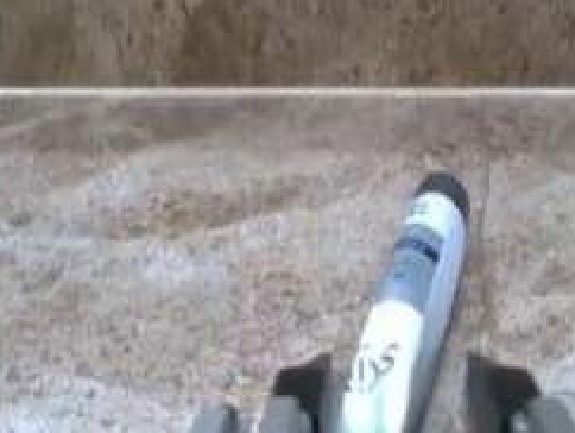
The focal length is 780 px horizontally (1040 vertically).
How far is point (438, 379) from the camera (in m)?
0.231
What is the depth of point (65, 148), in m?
0.342
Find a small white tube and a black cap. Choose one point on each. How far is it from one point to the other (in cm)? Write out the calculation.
Small white tube: at (374, 419), depth ≈ 19.4 cm
Black cap: at (438, 182), depth ≈ 27.4 cm
Difference across the image ≈ 4.8 cm
Depth difference = 27.4 − 19.4 = 8.0 cm
Straight-line distance = √(difference across the image² + depth difference²) = √(4.8² + 8.0²) = 9.3 cm
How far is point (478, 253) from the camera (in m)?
0.276
